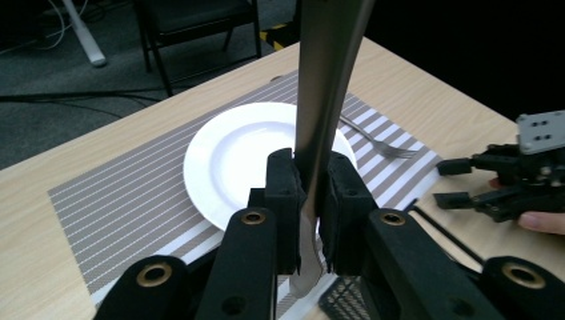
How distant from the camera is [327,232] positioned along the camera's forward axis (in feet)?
0.291

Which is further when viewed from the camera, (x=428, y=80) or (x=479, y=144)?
(x=428, y=80)

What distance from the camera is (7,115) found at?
1267 millimetres

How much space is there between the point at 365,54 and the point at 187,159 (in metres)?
0.425

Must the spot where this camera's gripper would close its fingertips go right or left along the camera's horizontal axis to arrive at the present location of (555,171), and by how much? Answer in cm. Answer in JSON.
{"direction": "right", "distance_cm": 25.0}

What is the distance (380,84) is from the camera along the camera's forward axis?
1.718ft

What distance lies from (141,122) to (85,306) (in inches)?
9.85

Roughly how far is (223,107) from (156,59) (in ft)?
2.583

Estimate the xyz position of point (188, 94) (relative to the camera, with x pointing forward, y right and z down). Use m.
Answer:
(0.475, -0.155, -0.109)

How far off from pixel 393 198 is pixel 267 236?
34.9cm

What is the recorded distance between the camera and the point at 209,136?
0.378 meters

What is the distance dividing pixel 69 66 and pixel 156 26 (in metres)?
0.840

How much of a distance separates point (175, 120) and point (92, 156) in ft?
0.391

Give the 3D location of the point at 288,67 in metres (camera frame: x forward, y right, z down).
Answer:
(0.536, 0.011, -0.172)

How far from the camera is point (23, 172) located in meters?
0.364

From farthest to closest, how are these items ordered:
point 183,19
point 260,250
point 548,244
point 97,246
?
point 183,19 > point 548,244 > point 97,246 > point 260,250

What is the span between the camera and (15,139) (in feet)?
3.903

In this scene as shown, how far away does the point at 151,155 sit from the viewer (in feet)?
1.288

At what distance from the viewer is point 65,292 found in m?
0.284

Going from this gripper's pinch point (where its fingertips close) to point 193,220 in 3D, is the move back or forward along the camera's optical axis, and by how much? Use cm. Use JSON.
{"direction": "forward", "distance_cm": 22.6}

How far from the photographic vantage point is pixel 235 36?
1.719 meters

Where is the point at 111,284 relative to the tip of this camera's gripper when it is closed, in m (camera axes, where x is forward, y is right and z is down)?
(0.178, -0.184, 0.119)

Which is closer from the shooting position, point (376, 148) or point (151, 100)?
point (376, 148)

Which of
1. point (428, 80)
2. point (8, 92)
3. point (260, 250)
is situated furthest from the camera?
point (8, 92)

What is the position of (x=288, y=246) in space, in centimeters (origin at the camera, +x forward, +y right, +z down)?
(7.9, 0.2, 2.3)

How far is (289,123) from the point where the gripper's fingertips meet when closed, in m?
0.302
